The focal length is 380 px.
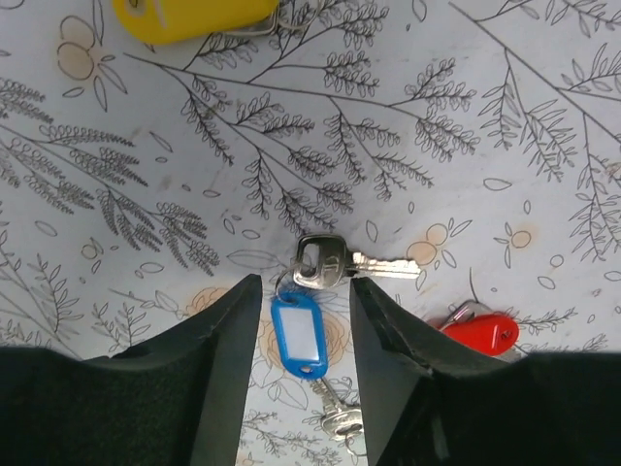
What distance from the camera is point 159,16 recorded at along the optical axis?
107mm

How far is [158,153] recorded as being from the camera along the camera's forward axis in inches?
5.07

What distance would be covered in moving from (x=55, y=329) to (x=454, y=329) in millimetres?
173

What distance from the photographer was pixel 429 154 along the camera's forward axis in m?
0.136

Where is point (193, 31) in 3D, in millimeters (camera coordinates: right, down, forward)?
(-35, -60, 109)

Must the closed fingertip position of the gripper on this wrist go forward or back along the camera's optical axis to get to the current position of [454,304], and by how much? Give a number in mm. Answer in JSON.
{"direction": "forward", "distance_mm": 19}

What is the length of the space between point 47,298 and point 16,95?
7.8 centimetres

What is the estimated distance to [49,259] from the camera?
143 millimetres

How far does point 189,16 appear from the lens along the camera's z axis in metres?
0.108

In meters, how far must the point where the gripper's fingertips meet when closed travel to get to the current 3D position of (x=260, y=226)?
0.028

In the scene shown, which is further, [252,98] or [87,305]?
[87,305]

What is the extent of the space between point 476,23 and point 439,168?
1.87 inches

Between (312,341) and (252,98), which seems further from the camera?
(312,341)

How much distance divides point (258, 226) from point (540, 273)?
124mm

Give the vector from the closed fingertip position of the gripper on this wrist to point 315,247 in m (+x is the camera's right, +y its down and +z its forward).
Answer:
(0.005, -0.015, 0.000)

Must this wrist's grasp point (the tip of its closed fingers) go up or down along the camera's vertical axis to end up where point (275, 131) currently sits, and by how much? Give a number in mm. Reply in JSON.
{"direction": "up", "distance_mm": 55}

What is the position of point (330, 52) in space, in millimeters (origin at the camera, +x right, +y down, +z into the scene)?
(6, -59, 119)

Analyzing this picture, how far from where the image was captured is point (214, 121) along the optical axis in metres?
0.126

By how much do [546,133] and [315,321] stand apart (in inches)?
4.48

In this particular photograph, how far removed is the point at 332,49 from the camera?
119 millimetres

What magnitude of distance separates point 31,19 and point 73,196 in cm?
5.5

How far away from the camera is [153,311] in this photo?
0.157 m

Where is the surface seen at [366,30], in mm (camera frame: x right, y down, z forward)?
(17, -65, 117)

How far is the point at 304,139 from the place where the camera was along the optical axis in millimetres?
131

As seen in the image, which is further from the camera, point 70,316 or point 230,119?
point 70,316
